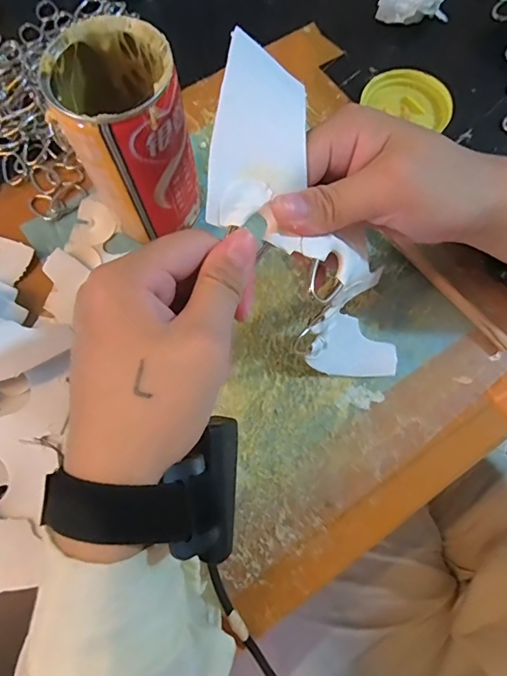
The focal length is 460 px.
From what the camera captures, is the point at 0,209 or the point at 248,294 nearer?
the point at 248,294

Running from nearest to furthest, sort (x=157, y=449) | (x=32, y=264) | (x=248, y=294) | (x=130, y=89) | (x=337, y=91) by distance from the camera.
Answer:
1. (x=157, y=449)
2. (x=248, y=294)
3. (x=130, y=89)
4. (x=32, y=264)
5. (x=337, y=91)

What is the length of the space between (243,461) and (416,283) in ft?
0.54

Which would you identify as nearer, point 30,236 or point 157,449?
point 157,449

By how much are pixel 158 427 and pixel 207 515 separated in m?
0.05

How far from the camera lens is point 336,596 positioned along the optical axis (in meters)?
0.37

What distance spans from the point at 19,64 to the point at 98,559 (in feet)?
1.26

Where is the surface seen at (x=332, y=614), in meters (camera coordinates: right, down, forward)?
(0.064, 0.226, 0.370)

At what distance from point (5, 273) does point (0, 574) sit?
7.57 inches

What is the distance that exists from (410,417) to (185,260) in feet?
0.58

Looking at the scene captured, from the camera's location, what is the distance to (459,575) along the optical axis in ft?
1.36

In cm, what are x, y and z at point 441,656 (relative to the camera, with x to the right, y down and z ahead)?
(14.6, 24.8, 35.3)

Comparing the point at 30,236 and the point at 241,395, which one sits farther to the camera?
the point at 30,236

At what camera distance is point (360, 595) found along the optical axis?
367 mm

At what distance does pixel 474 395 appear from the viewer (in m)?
0.28

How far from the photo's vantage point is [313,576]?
0.853 ft

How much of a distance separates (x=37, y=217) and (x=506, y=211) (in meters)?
0.30

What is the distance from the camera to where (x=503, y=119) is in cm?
34.2

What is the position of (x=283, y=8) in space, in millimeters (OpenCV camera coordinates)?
(25, -278, 386)

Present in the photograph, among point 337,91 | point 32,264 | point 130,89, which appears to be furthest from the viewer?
point 337,91

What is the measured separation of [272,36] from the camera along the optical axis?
37.9cm

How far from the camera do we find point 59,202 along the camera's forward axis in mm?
337

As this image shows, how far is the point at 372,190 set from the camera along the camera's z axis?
19.5 centimetres
